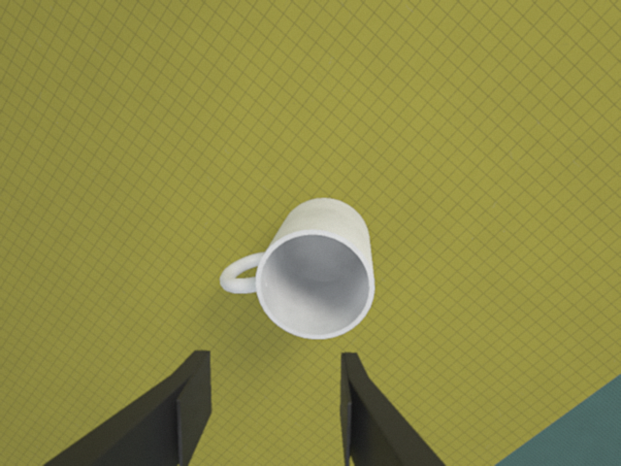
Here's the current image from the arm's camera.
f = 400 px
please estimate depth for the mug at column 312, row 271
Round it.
Approximately 14 inches

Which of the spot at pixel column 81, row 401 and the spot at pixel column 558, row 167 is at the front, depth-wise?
The spot at pixel column 558, row 167

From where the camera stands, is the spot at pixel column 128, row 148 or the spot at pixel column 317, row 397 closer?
The spot at pixel column 128, row 148

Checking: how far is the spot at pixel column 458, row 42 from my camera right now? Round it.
Approximately 11 inches

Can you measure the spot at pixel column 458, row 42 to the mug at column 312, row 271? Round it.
Approximately 8 inches

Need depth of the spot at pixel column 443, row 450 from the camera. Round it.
Approximately 15 inches

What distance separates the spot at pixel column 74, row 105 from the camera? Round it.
Approximately 13 inches

